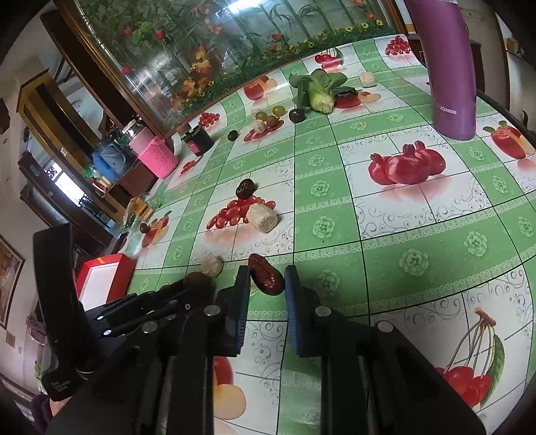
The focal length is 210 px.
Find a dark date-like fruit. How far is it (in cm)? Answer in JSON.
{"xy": [246, 187], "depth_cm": 24.4}
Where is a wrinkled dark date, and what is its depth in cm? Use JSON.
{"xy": [267, 277], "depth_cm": 12.3}
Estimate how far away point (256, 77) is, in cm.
103.1
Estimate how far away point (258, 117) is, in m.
0.39
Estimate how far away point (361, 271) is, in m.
0.14
